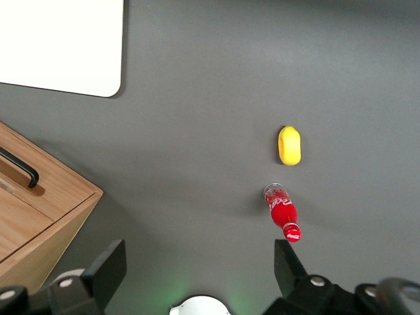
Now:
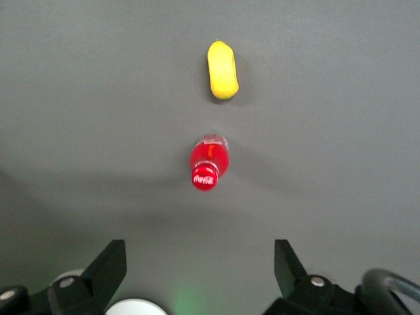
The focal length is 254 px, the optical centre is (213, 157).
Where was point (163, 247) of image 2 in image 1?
[229, 260]
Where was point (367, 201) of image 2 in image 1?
[380, 238]
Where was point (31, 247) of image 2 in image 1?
[131, 255]
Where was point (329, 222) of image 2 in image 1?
[351, 250]
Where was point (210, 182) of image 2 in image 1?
[297, 237]
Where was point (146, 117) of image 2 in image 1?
[229, 171]
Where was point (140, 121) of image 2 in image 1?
[224, 173]
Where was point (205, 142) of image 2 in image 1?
[283, 203]
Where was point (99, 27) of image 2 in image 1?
[203, 107]
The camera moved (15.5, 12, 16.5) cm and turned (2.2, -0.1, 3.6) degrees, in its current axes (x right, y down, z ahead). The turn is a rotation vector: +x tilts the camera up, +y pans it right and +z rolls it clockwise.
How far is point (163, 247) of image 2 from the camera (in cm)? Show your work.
Match in image 1: (229, 260)
Lens distortion: small
With the camera's turn undone = (229, 260) rotated by (-2.2, 0.1, -3.6) degrees = (237, 270)
Parallax in x = 237 - 163 = 74 px
Pixels from centre = 237 - 213 = 24 px
Depth = (focal length * move right - pixels from centre * move ahead) / parallax = (254 * 15.5 - 24 * 16.5) / 74 = (3937 - 396) / 74 = 3541 / 74 = 47.9 cm
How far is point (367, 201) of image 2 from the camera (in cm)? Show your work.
Match in image 1: (380, 238)
Lens distortion: small
With the camera's turn undone = (380, 238) rotated by (-2.2, 0.1, -3.6) degrees = (388, 238)
Parallax in y = 238 - 201 = 37 px
Pixels from centre = 238 - 157 = 81 px
Depth = (focal length * move down - pixels from centre * move ahead) / parallax = (254 * 12 - 81 * 16.5) / 37 = (3048 - 1336.5) / 37 = 1711.5 / 37 = 46.3 cm
